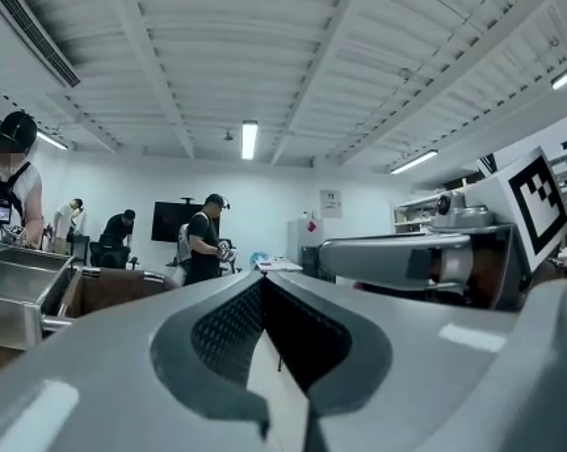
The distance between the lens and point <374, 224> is 167.3 inches.
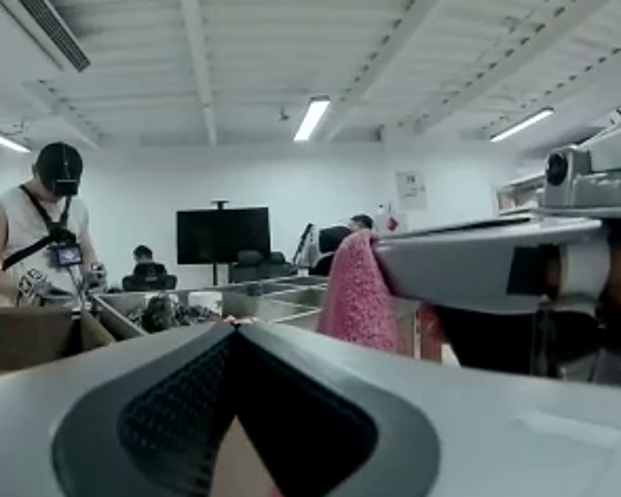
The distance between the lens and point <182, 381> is 3.2 inches.
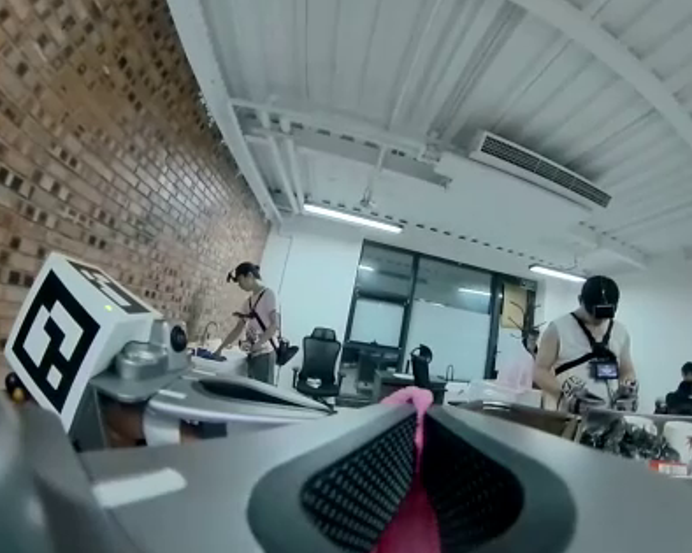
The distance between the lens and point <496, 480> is 2.4 inches.
